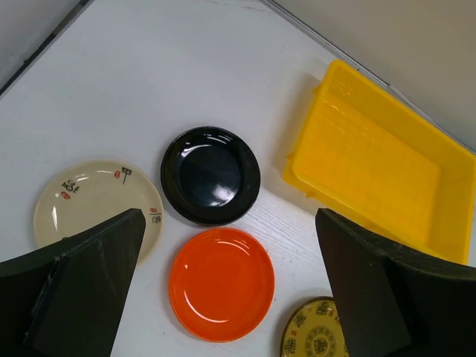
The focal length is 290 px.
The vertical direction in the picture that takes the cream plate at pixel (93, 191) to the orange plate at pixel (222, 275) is down.
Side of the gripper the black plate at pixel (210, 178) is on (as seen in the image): left
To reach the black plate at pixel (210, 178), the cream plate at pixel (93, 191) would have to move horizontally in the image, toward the right.
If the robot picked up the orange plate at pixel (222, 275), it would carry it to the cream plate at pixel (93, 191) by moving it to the left in the frame.
